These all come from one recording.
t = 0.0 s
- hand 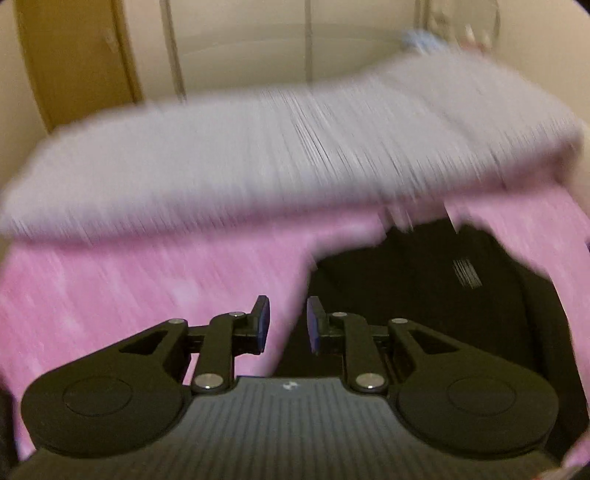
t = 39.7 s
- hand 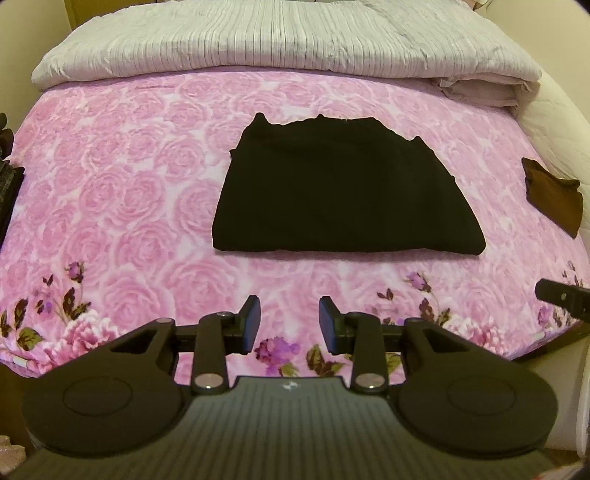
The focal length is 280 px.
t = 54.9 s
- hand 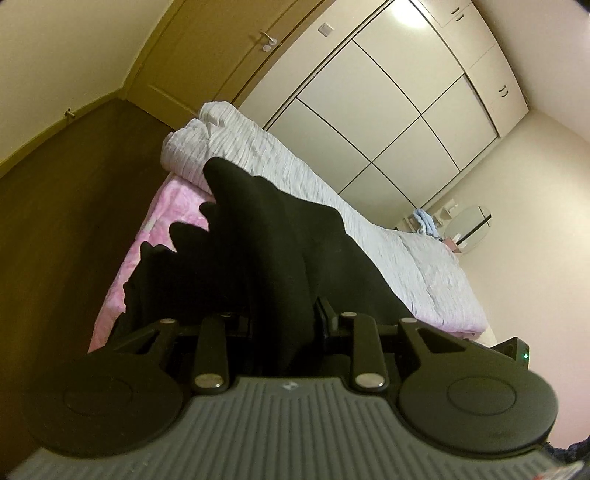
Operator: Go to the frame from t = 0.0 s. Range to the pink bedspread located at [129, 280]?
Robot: The depth is 0.494 meters.
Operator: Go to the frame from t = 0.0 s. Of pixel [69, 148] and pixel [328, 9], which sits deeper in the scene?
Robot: It's pixel [328, 9].
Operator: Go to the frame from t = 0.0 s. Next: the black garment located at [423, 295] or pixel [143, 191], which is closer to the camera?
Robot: The black garment located at [423, 295] sits closer.
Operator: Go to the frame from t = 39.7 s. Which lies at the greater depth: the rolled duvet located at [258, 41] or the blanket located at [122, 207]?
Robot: The rolled duvet is farther.
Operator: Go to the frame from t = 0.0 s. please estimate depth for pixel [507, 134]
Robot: Its depth is about 0.516 meters.
